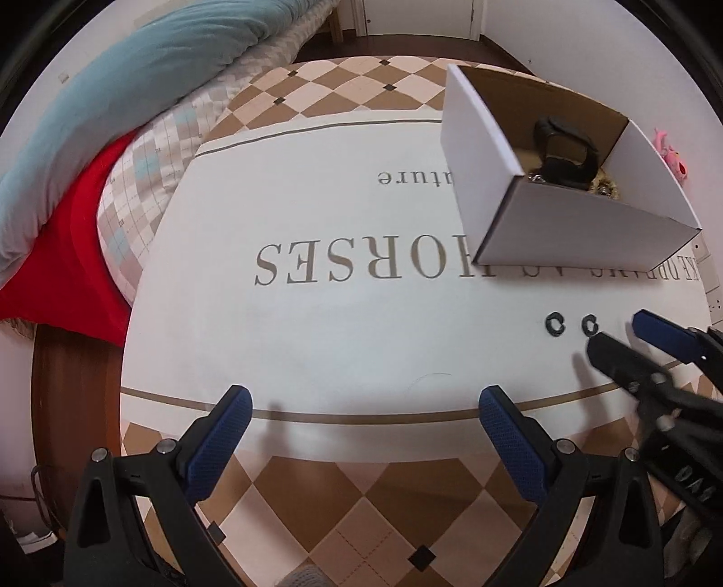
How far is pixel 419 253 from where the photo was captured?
0.154 m

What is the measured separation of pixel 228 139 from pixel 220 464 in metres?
0.277

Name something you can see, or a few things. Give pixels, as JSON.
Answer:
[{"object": "teal quilt", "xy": [136, 90]}, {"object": "red cloth", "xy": [68, 262]}]

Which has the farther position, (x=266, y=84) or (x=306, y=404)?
(x=266, y=84)

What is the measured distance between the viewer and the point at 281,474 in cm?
12.0

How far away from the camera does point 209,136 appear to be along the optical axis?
0.741 ft

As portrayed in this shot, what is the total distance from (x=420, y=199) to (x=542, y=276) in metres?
0.092

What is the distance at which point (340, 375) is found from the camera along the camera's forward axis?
0.135 metres

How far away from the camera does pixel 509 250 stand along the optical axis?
13.1 centimetres

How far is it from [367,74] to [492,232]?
270 mm

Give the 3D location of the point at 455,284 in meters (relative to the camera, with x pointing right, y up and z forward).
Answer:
(0.050, 0.012, 0.146)

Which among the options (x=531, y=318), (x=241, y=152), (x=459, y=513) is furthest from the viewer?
(x=241, y=152)

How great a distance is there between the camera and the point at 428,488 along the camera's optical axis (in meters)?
0.112

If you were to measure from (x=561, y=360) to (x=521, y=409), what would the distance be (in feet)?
0.124

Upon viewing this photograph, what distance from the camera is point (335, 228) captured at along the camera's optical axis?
0.165 metres

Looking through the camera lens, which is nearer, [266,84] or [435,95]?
[435,95]

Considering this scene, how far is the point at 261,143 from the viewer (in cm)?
20.6

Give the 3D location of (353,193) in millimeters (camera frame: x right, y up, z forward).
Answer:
(-7, 75, 173)
